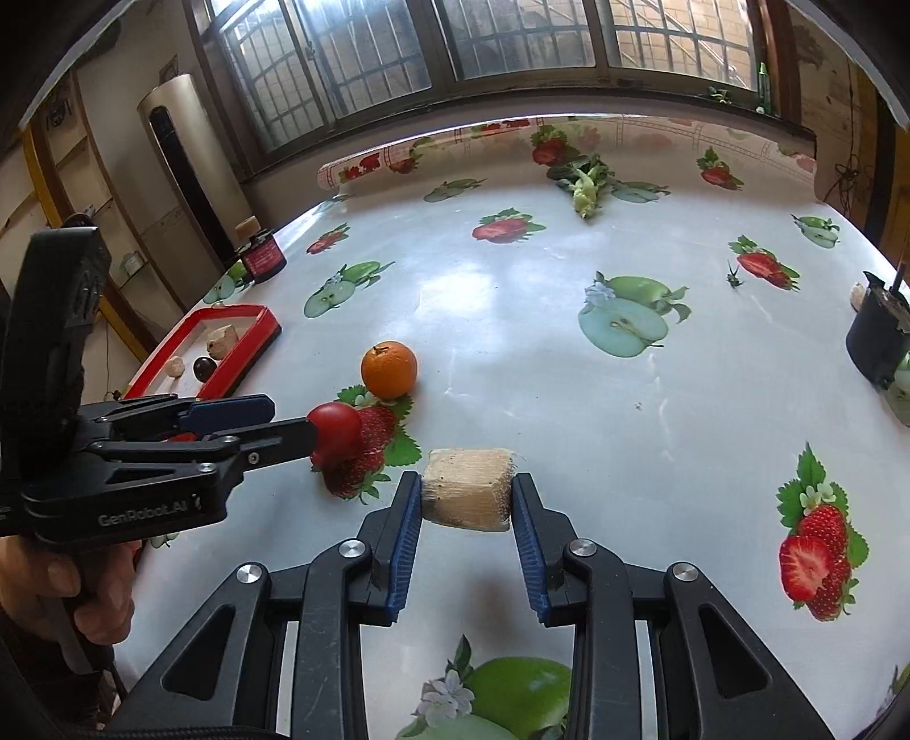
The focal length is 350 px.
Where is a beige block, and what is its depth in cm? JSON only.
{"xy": [470, 488], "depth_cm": 11.0}
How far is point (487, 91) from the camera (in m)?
0.95
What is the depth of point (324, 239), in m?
0.45
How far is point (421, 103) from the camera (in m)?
1.09
